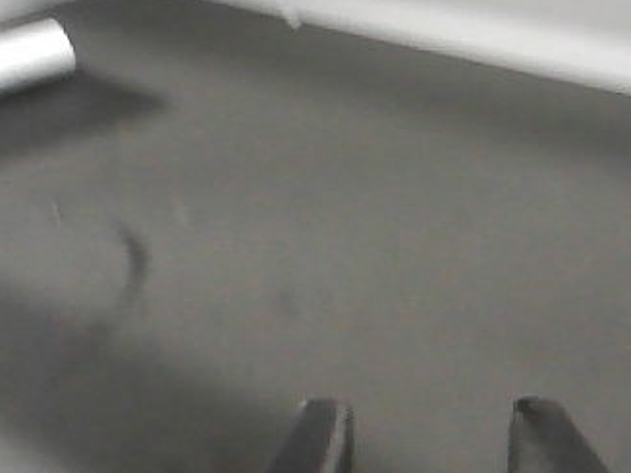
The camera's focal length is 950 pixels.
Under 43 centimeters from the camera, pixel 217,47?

No.

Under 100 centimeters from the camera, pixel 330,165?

Yes.

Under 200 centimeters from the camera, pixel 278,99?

Yes.

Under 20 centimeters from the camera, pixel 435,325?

No.

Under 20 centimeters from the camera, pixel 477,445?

No.

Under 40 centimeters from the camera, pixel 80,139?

No.

